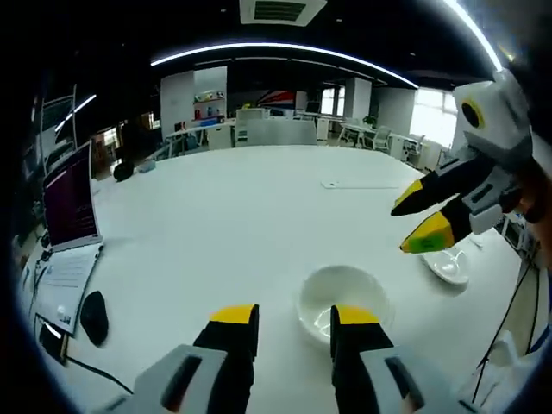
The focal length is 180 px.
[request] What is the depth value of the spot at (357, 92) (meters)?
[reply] 4.628 meters
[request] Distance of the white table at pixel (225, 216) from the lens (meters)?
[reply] 0.391 meters
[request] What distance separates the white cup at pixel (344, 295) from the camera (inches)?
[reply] 7.8 inches
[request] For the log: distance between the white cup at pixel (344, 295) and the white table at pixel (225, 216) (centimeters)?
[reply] 30.2 centimeters
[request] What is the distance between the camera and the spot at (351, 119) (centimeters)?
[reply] 419.4 centimeters
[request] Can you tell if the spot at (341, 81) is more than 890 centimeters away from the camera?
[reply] No
